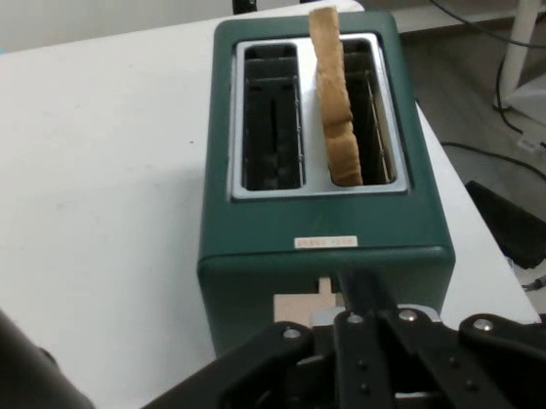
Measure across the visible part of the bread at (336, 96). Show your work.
Real span ≈ 1.5 cm
Opposite edges: (319, 100), (347, 95)
Apparent span = √((347 - 319)² + (100 - 95)²) = 28 px
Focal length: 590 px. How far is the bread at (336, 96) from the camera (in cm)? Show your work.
Distance = focal length · real span / apparent span = 590 · 1.5 / 28 = 31.6 cm
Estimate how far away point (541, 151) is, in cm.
140.8
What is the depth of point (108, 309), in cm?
46.6
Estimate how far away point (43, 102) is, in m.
0.646
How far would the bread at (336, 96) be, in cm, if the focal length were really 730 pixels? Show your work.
Distance = focal length · real span / apparent span = 730 · 1.5 / 28 = 39.1 cm
